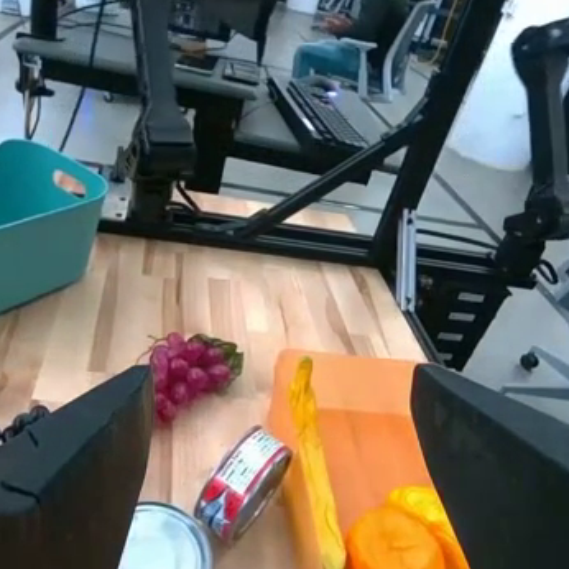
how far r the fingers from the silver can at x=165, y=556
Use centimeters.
Around 30.5 centimeters to the silver can at x=165, y=556.
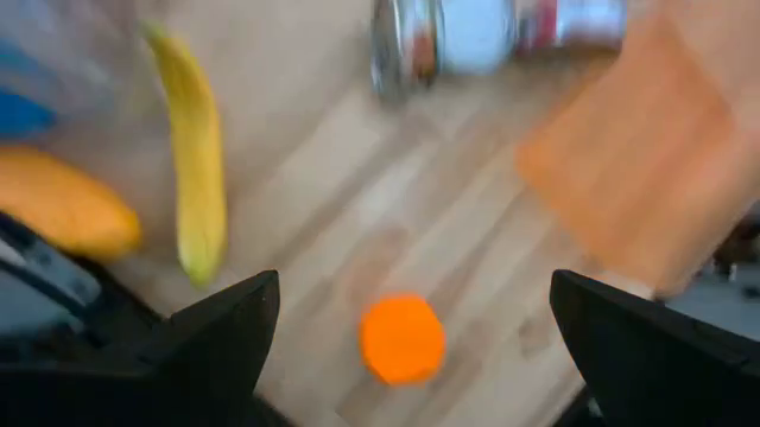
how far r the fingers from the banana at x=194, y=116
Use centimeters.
Around 25.1 centimeters to the banana at x=194, y=116.
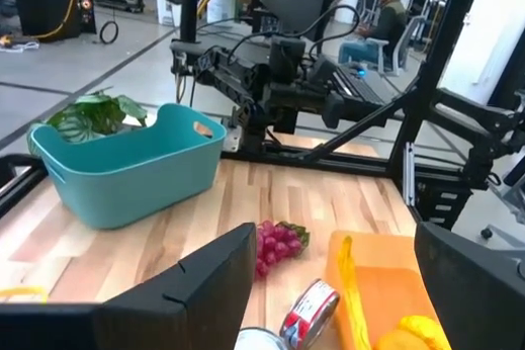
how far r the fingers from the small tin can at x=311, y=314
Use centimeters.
Around 29.9 centimeters to the small tin can at x=311, y=314.
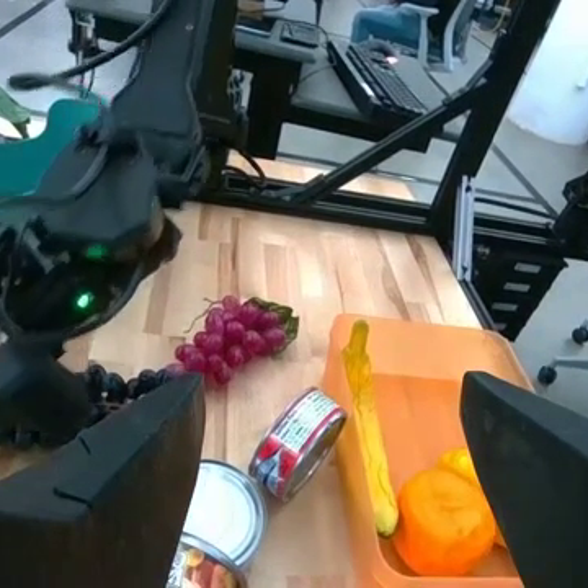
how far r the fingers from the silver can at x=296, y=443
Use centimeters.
Around 28.1 centimeters to the silver can at x=296, y=443.
